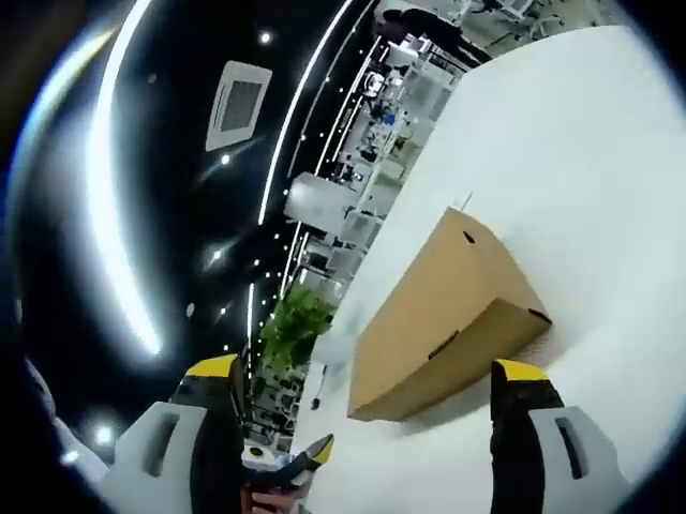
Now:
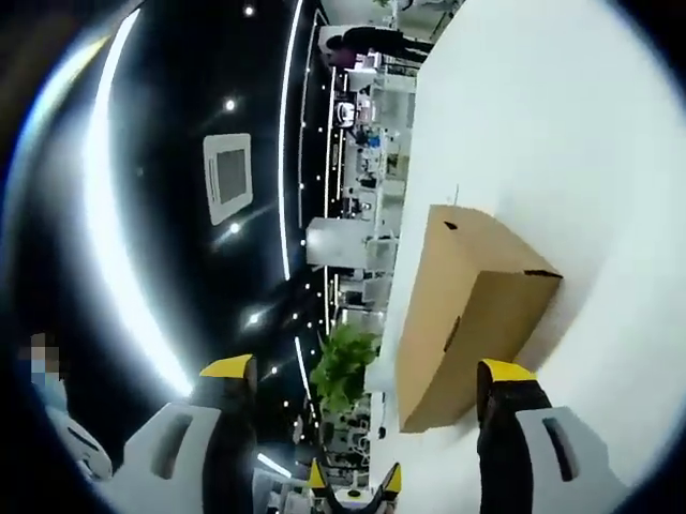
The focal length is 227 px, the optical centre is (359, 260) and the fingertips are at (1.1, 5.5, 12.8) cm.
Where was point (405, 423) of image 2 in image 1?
[356, 410]
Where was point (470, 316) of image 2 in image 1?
[467, 332]
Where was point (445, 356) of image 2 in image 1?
[427, 362]
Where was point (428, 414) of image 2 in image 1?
[382, 407]
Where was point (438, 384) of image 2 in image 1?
[408, 385]
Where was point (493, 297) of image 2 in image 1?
[495, 322]
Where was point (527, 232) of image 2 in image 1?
[529, 269]
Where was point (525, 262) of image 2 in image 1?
[527, 299]
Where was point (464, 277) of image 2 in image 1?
[474, 295]
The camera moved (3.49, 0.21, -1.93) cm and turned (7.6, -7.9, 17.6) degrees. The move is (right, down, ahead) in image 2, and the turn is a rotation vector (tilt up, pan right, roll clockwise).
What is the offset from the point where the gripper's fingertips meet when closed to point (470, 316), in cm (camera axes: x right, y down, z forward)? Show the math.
Same point in image 1: (467, 332)
Lens distortion: too large to triangulate
Depth: about 14.8 cm
Right of the camera: about 8.0 cm
Down from the camera: about 4.1 cm
From the fingertips = (right, down, depth) - fingertips = (8.0, 4.1, 14.8) - (1.1, 5.5, 12.8) = (6.9, -1.4, 2.0) cm
Would the fingertips close on that exact spot? no
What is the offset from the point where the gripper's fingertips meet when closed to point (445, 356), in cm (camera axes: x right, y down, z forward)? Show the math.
Same point in image 1: (427, 362)
Lens distortion: large, but it mostly cancels out here
Corrected for the turn = (427, 362) rotated by (-7.6, 7.9, -17.6) degrees = (506, 374)
Shift in x = 506 - 445 = 61 px
Pixels from centre = 506 - 359 = 147 px
Depth = (focal length * move right - pixels from centre * move ahead) / shift = (227 * 3.49 - 147 * (-1.93)) / 61 = (792.23 - (-283.71)) / 61 = 1075.94 / 61 = 17.6 cm
Right of the camera: about 7.5 cm
Down from the camera: about 8.4 cm
From the fingertips = (right, down, depth) - fingertips = (7.5, 8.4, 17.6) - (1.1, 5.5, 12.8) = (6.4, 2.9, 4.8) cm
Would the fingertips close on that exact spot? no
